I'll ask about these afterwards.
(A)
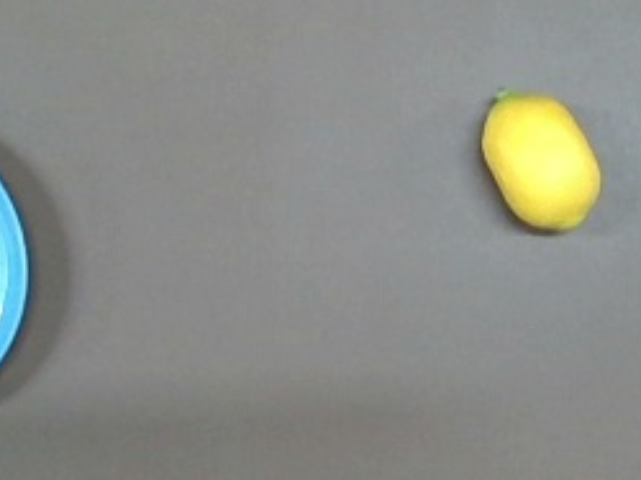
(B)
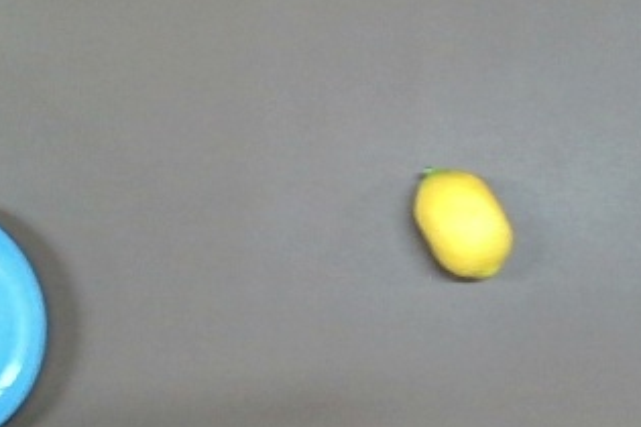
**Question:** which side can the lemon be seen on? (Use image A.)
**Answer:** right

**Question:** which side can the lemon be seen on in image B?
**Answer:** right

